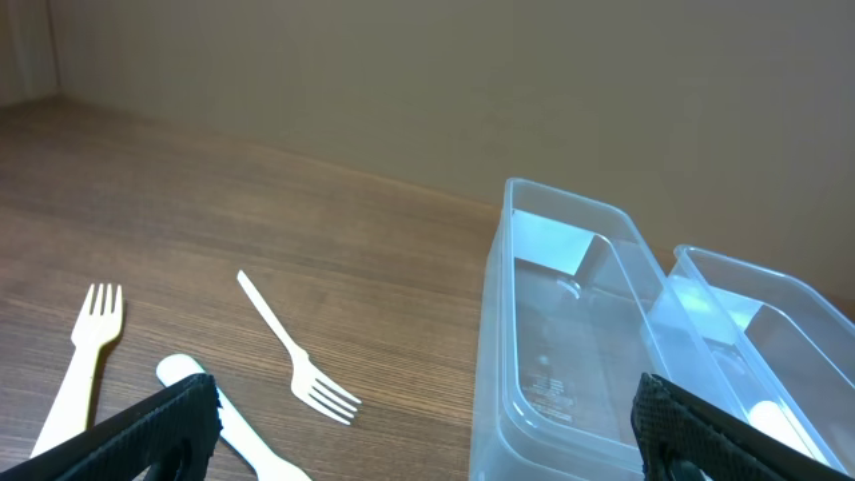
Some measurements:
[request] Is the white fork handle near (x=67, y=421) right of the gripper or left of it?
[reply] Left, I think.
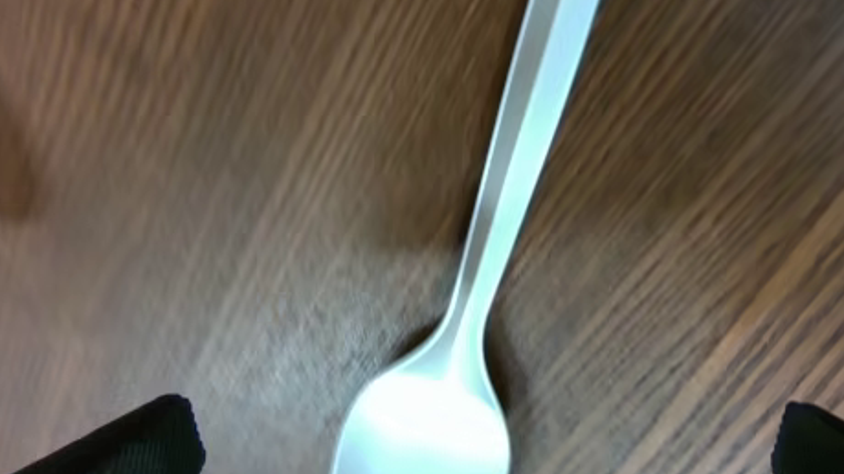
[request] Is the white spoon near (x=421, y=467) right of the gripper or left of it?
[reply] Left, I think.
